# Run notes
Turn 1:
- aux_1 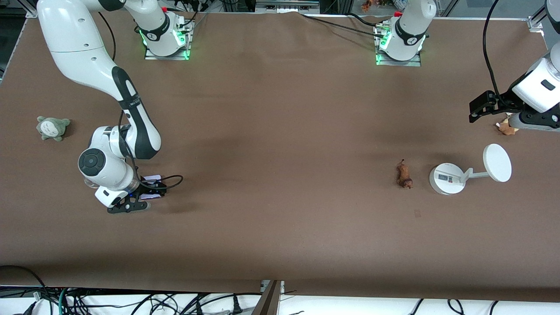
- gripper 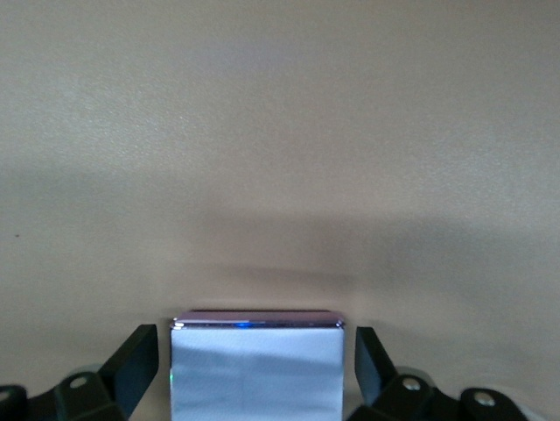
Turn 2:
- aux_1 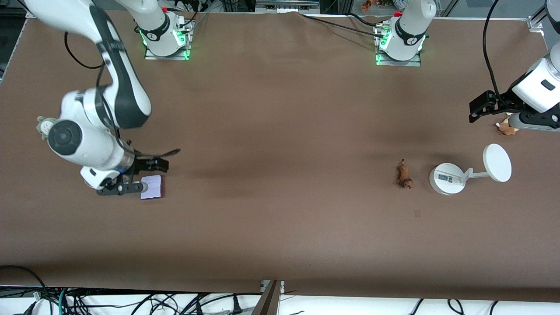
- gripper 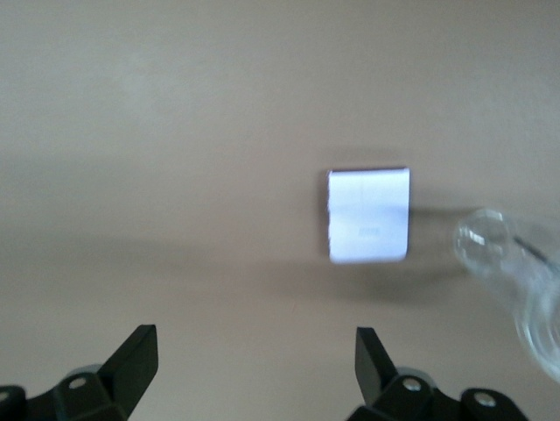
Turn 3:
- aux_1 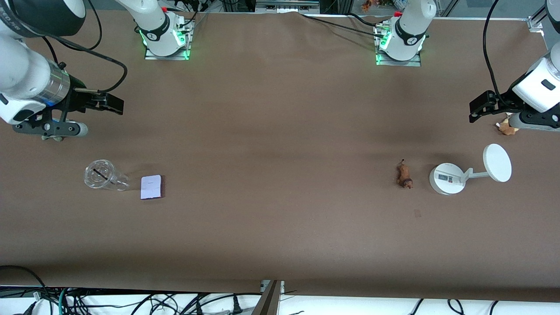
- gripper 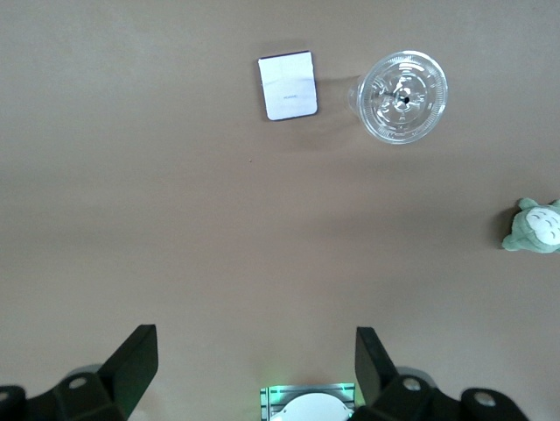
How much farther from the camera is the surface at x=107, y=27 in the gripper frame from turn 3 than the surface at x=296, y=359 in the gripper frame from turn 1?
0.314m
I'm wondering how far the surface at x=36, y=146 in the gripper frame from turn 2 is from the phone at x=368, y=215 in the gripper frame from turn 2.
0.325m
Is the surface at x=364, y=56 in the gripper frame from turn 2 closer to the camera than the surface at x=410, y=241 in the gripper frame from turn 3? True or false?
true
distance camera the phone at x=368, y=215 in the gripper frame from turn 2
0.315m
